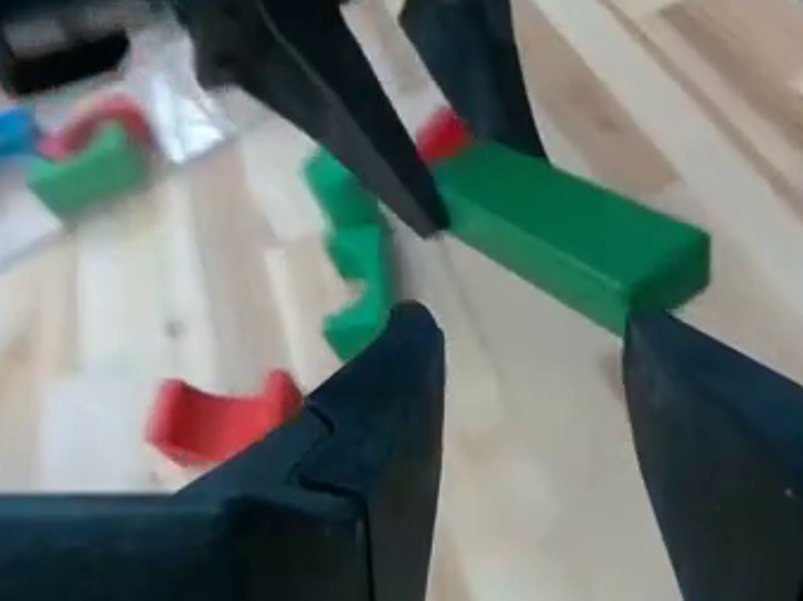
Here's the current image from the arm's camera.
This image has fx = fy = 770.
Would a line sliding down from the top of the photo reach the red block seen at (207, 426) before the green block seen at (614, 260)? no
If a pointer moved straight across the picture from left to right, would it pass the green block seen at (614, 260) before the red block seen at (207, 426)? no
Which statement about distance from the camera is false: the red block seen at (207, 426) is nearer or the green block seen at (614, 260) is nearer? the red block is nearer
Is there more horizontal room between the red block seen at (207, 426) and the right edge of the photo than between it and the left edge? yes
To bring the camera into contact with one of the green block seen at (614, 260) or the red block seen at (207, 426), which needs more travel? the red block
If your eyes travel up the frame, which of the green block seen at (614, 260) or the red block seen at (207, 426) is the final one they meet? the green block
